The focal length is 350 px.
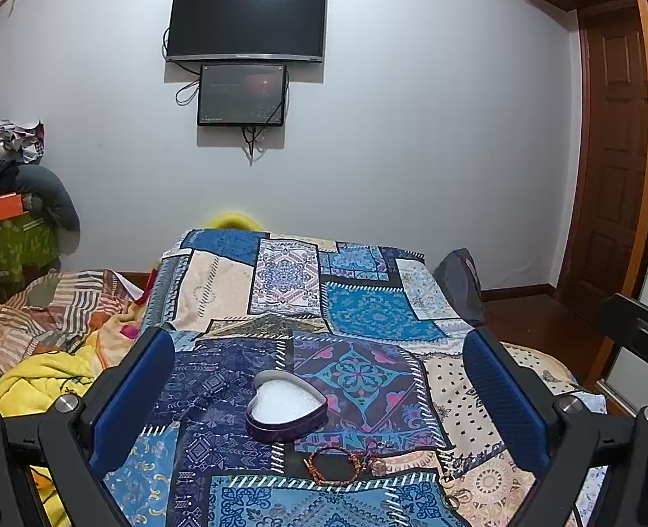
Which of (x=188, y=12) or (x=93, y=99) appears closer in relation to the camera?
(x=188, y=12)

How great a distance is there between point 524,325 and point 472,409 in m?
1.69

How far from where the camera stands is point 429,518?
10.70 inches

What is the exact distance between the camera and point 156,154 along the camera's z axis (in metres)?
1.46

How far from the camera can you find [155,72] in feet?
4.34

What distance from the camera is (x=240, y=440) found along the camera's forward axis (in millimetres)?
364

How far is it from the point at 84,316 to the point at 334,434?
2.891 ft

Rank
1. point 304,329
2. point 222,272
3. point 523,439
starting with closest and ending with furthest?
point 523,439 < point 304,329 < point 222,272

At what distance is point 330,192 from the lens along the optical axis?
65.67 inches

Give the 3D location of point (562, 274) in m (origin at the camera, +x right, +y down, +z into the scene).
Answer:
(1.643, 0.114, 1.966)

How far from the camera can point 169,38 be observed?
3.996 feet

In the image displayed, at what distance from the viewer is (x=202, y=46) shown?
4.146 feet

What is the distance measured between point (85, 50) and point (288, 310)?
66.32 inches

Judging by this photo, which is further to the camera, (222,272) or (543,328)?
(543,328)

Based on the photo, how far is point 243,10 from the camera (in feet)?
4.04

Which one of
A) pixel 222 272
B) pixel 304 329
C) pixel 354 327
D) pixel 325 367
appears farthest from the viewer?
pixel 222 272

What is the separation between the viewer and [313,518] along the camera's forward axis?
0.872ft

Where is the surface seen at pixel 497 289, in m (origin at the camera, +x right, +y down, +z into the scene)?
(1.135, 0.190, 2.057)

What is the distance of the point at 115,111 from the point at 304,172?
39.98 inches

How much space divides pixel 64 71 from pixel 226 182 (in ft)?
3.71

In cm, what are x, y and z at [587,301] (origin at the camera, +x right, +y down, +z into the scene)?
(166.8, 28.4, 171.4)

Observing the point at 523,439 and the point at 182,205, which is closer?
the point at 523,439

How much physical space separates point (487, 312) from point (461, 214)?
62.4 centimetres
